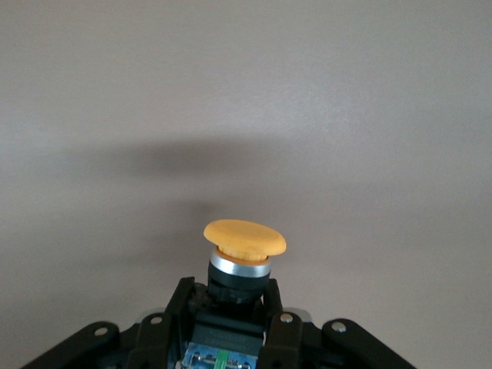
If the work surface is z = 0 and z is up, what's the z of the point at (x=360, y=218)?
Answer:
0 mm
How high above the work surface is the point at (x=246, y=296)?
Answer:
126 mm
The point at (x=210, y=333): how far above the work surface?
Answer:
129 mm
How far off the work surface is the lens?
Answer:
249 mm
